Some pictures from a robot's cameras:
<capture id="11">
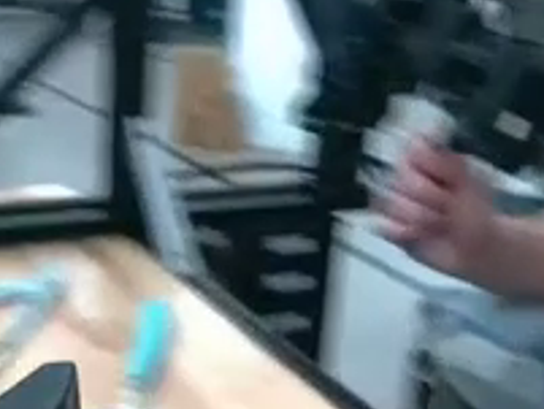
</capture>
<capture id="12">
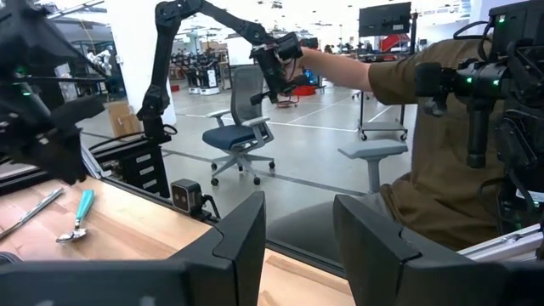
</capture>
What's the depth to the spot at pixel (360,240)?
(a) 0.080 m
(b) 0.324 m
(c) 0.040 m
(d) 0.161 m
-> (a) 0.080 m
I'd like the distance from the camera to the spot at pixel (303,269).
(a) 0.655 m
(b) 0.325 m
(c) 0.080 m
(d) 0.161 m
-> (b) 0.325 m
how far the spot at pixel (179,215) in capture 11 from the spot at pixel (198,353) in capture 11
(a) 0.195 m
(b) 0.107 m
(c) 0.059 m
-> (a) 0.195 m
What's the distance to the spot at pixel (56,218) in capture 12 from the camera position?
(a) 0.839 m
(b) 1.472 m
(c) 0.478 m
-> (c) 0.478 m
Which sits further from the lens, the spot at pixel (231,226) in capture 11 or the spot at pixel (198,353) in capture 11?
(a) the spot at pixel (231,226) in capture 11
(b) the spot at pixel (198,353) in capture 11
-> (a) the spot at pixel (231,226) in capture 11
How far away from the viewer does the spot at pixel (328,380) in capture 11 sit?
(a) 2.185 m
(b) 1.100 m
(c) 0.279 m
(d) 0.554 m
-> (d) 0.554 m
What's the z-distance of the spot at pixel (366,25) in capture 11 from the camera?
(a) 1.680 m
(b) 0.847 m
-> (b) 0.847 m
